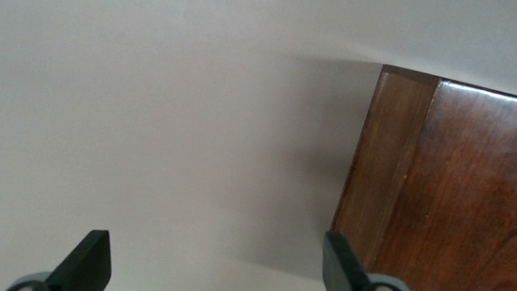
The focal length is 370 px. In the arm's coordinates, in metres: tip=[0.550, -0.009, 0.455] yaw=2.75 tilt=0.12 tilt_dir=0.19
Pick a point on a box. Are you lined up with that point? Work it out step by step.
Box: at (452, 184)
Where the gripper would land: (261, 107)
Error right in the image: about 0.218 m
Error up in the image: about -0.058 m
Image right, in the arm's axes = (cos(yaw), sin(yaw)) = (cos(2.75), sin(2.75)) = (-0.924, 0.382)
Image up, in the arm's axes = (-sin(yaw), cos(yaw)) = (-0.382, -0.924)
Move = error right * image right + error up * image up = 0.218 * (-0.924, 0.382) + (-0.058) * (-0.382, -0.924) = (-0.179, 0.137) m
Goal = tip + move = (0.550, -0.009) + (-0.179, 0.137) = (0.371, 0.128) m
Distance to move = sqrt((-0.179)^2 + 0.137^2) = 0.225 m
Lined up (within 0.02 m)? 0.225 >= 0.02, so no
